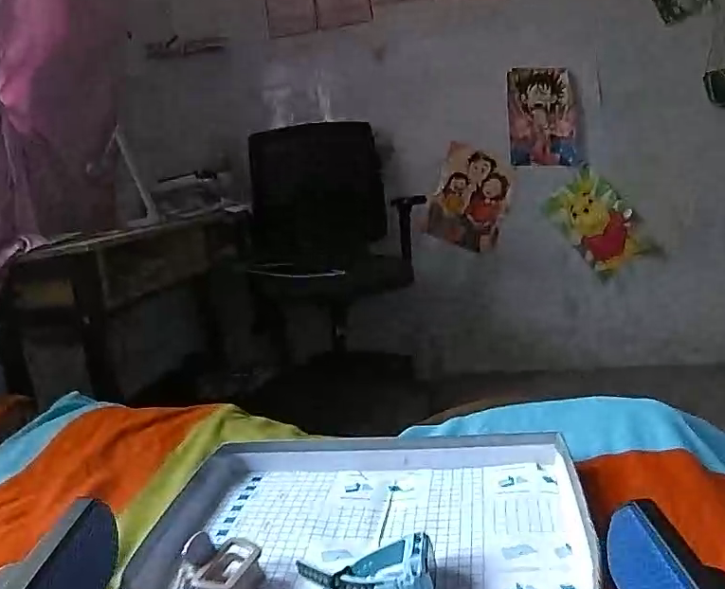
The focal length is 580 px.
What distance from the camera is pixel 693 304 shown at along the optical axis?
2026mm

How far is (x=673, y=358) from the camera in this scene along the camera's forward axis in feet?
6.832

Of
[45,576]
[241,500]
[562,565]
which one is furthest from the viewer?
[241,500]

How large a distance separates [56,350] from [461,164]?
152.5 centimetres

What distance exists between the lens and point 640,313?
2083 millimetres

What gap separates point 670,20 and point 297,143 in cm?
150.7

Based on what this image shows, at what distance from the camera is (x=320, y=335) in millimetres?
2326

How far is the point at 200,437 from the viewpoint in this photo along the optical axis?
70.1cm

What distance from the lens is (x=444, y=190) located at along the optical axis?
2155mm

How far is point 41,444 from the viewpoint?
0.691 metres

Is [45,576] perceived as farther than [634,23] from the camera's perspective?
No

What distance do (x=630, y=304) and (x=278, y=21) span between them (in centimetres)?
176.9

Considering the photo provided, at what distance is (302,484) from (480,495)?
177 mm

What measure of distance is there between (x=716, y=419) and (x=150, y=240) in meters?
1.826

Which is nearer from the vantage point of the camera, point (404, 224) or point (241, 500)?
point (241, 500)

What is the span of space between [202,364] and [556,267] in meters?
1.459

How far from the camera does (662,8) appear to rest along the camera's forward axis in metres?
1.817

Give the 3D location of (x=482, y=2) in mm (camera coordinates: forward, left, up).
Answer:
(1968, -450, 1107)

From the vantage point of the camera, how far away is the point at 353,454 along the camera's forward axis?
22.54 inches

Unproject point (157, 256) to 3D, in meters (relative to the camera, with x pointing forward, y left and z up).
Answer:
(1.442, 0.528, 0.104)

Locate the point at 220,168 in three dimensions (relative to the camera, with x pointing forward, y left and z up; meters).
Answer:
(2.293, 0.577, 0.521)

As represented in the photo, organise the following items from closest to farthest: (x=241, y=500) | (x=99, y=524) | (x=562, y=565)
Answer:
(x=99, y=524) < (x=562, y=565) < (x=241, y=500)
